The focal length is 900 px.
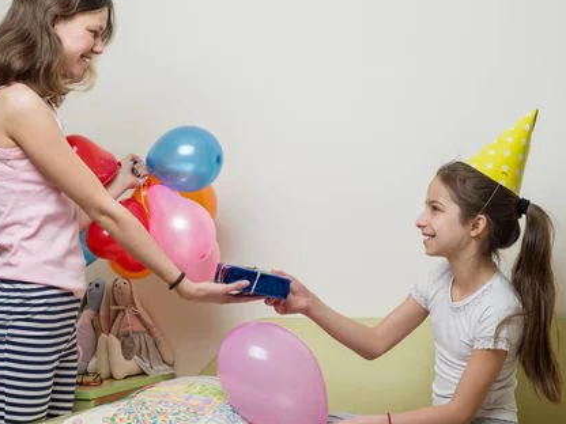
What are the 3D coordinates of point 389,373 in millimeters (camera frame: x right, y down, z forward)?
(263, 397, 2218)

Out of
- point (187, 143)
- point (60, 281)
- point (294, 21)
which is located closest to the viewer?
point (60, 281)

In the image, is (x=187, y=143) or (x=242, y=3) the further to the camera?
(x=242, y=3)

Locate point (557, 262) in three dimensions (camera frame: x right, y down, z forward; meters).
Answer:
(0.65, 0.12, 2.16)

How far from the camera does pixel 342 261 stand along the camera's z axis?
2.30 meters

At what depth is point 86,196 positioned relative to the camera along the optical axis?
5.38 ft

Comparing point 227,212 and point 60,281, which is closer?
point 60,281

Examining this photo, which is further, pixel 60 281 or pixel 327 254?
pixel 327 254

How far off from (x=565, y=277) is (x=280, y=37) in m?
0.94

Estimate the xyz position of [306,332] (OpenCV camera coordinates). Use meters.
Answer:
(0.06, 0.31, 2.30)

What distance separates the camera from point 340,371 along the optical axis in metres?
2.25

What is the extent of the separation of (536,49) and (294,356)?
3.35 ft

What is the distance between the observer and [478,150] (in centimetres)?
221

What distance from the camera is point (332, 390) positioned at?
2243 mm

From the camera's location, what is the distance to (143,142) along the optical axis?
2.48m

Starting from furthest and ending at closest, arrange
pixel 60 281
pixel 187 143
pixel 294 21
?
1. pixel 294 21
2. pixel 187 143
3. pixel 60 281

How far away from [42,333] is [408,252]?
0.99 metres

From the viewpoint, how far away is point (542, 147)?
85.6 inches

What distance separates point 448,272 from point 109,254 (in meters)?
0.75

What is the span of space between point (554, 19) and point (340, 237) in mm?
741

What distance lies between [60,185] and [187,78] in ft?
2.91

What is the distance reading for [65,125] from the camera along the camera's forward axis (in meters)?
2.53

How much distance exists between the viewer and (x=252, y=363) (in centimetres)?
166
